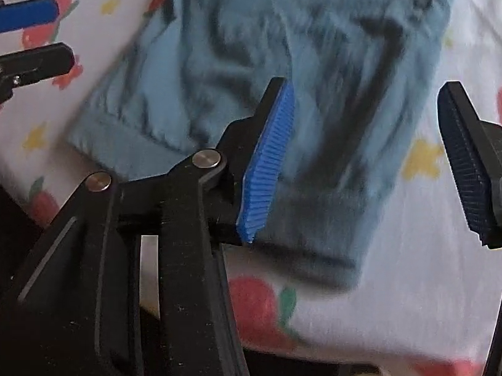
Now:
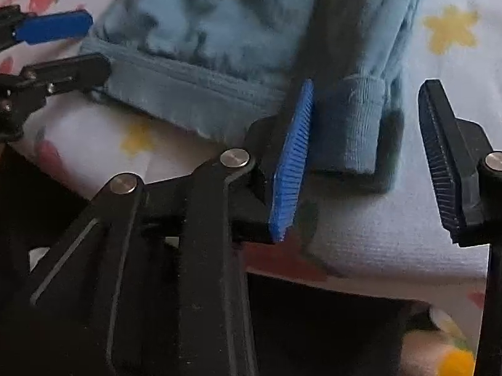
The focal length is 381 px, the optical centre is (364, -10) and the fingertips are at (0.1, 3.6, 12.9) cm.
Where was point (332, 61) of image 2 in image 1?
[318, 171]
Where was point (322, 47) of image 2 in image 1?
[311, 158]
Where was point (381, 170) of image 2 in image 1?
[350, 273]
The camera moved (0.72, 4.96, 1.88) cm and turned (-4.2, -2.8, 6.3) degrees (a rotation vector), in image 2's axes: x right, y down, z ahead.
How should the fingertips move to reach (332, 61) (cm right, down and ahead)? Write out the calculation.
Match in image 1: (318, 171)
Lens distortion: too large to triangulate
Depth by eye ≈ 14.4 cm
Right of the camera = (x − centre x) × depth ÷ focal length = (332 − 364) × 14.4 ÷ 381 = -1.2 cm
Down from the camera = (y − centre y) × depth ÷ focal length = (61 − (-10)) × 14.4 ÷ 381 = 2.7 cm
Offset = (right, down, depth) − fingertips = (-1.2, 2.7, 14.4) − (0.1, 3.6, 12.9) = (-1.3, -0.9, 1.5) cm
Between the fingers? no
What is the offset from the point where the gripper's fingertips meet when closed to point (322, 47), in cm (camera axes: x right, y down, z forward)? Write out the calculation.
Match in image 1: (311, 158)
Lens distortion: too large to triangulate
Depth by eye ≈ 15.4 cm
Right of the camera = (x − centre x) × depth ÷ focal length = (322 − 364) × 15.4 ÷ 381 = -1.7 cm
Down from the camera = (y − centre y) × depth ÷ focal length = (47 − (-10)) × 15.4 ÷ 381 = 2.3 cm
Offset = (right, down, depth) − fingertips = (-1.7, 2.3, 15.4) − (0.1, 3.6, 12.9) = (-1.8, -1.3, 2.5) cm
Between the fingers? no
